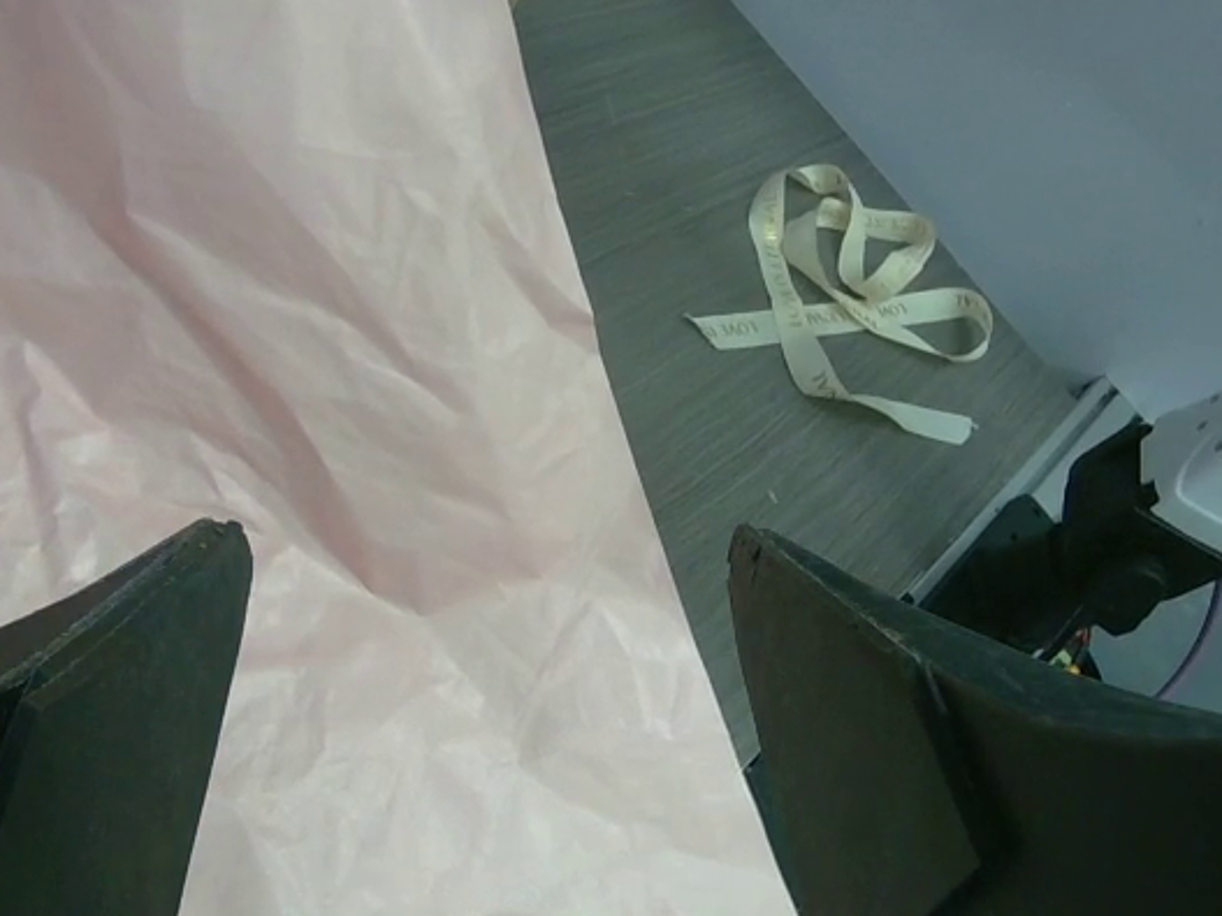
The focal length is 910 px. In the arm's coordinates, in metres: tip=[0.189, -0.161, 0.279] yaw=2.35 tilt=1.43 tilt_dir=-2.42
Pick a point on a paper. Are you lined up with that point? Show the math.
Paper: pixel (163, 226)
Where the gripper would land if it went straight down: (238, 793)
Gap right in the image ~ -0.071 m
Gap up in the image ~ 0.197 m
Image right, in the arm's axes = (cos(yaw), sin(yaw)) = (cos(2.35), sin(2.35)) = (-0.703, 0.711)
Image up, in the arm's axes = (-sin(yaw), cos(yaw)) = (-0.711, -0.703)
Move = gap right * image right + gap up * image up = -0.071 * (-0.703, 0.711) + 0.197 * (-0.711, -0.703) = (-0.090, -0.189) m
Target = tip + move = (0.189, -0.161) + (-0.090, -0.189) = (0.099, -0.350) m
Distance to move = sqrt((-0.090)**2 + (-0.189)**2) = 0.209 m
Lined up (within 0.02 m)? 0.209 >= 0.02, so no
